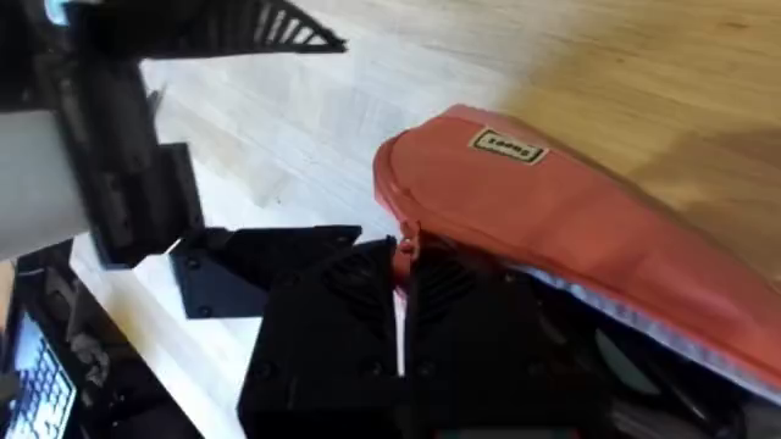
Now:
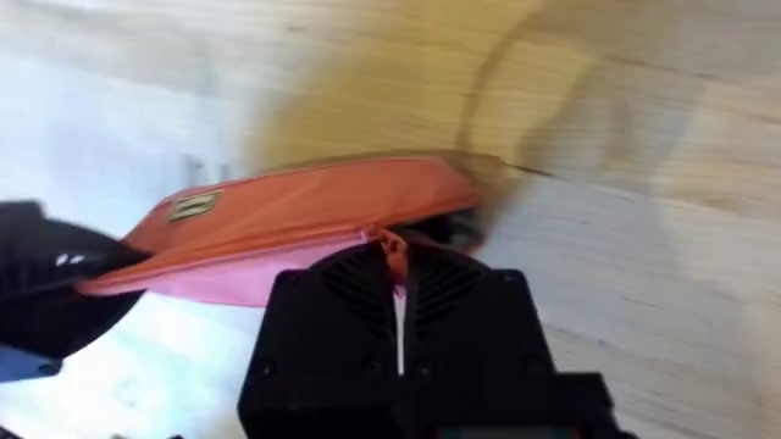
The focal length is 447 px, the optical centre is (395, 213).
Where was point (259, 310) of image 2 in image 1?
hidden
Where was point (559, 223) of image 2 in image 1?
out of view
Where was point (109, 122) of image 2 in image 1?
[420, 97]
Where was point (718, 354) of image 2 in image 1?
out of view
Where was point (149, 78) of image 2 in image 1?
[495, 57]
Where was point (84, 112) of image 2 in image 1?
[394, 81]
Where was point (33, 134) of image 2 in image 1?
[323, 93]
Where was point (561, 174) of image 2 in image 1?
out of view
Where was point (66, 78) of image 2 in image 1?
[388, 42]
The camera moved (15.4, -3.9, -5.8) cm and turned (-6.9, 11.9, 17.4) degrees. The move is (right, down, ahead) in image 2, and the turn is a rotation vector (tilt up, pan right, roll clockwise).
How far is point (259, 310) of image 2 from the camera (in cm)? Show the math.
In image 1: hidden, so can't triangulate
Estimated depth ≈ 36.0 cm
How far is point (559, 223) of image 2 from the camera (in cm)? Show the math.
In image 1: out of view, so can't triangulate
Estimated depth ≈ 26.3 cm
